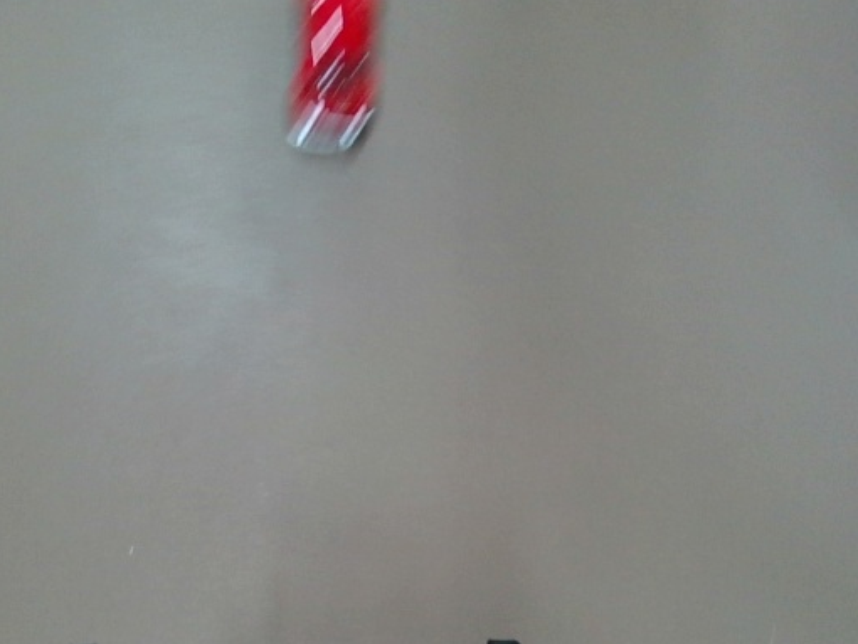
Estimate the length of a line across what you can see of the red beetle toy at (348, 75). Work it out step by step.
Real size ≈ 5.0 cm
Opposite edges: (295, 72), (378, 77)
Size in the image = √((378 - 295)² + (77 - 72)²) = 83 px
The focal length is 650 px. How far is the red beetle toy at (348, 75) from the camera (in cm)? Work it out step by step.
Distance from the camera = focal length · real size / size in the image = 650 · 5.0 / 83 = 39.2 cm
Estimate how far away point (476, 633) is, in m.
0.37
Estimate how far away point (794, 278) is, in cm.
40.8
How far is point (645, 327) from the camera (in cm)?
39.7
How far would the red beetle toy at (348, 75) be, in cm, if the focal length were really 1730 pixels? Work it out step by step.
Distance from the camera = focal length · real size / size in the image = 1730 · 5.0 / 83 = 104.2 cm
